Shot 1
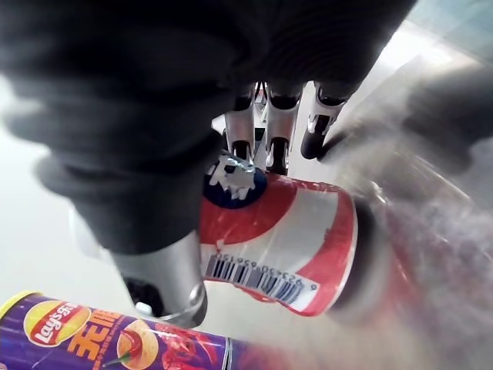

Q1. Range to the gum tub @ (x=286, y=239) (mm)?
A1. around 101 mm

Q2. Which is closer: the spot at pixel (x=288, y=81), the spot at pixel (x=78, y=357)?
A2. the spot at pixel (x=288, y=81)

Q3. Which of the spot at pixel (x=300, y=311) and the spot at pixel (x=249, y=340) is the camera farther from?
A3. the spot at pixel (x=249, y=340)

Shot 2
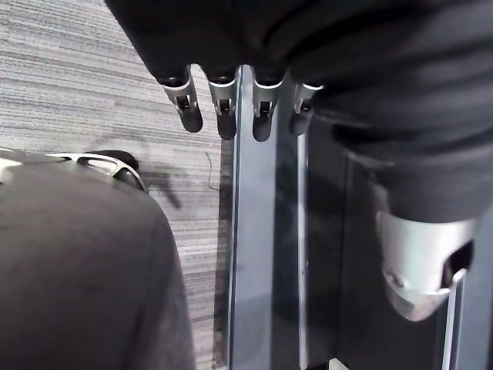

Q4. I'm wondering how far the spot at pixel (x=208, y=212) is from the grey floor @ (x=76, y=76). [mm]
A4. around 428 mm

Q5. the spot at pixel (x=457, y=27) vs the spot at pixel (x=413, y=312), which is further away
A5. the spot at pixel (x=413, y=312)

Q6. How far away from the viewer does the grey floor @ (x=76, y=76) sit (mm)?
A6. around 514 mm

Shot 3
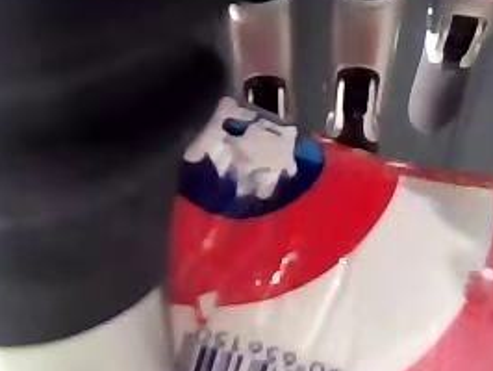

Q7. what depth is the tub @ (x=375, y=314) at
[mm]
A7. around 87 mm

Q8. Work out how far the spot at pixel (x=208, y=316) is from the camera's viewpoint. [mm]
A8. around 91 mm

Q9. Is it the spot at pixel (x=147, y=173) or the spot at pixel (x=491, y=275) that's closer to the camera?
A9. the spot at pixel (x=147, y=173)

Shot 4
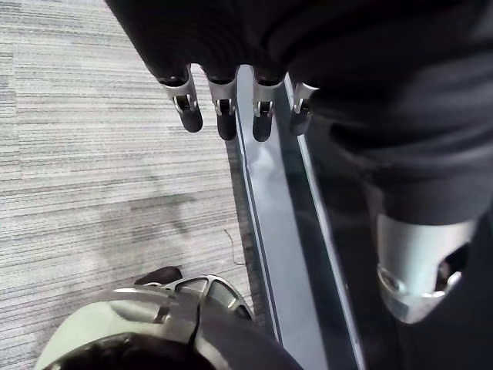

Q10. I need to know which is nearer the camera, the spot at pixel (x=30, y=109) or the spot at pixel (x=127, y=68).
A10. the spot at pixel (x=30, y=109)

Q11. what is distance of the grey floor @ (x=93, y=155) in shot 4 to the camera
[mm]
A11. around 558 mm

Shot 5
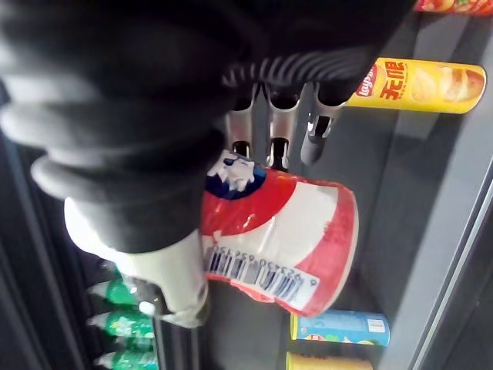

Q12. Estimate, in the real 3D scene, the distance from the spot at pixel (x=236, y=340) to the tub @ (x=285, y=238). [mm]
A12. around 811 mm

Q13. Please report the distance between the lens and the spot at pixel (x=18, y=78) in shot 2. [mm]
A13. around 472 mm

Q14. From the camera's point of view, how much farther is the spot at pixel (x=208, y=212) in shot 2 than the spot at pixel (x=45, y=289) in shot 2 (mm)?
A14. around 558 mm

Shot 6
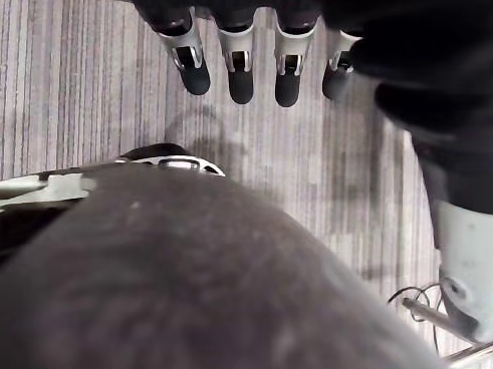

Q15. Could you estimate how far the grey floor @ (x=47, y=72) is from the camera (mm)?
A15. around 555 mm

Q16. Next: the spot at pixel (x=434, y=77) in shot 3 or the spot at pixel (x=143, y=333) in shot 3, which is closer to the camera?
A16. the spot at pixel (x=143, y=333) in shot 3

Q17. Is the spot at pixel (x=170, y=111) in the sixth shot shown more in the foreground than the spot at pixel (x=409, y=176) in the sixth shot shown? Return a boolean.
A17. true

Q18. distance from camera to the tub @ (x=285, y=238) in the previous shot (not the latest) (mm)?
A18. around 89 mm

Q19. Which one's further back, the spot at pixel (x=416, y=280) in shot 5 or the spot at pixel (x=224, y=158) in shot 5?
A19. the spot at pixel (x=416, y=280) in shot 5

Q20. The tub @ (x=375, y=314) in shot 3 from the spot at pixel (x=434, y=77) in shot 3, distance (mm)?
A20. around 92 mm

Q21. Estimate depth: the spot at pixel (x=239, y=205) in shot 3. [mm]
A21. around 93 mm

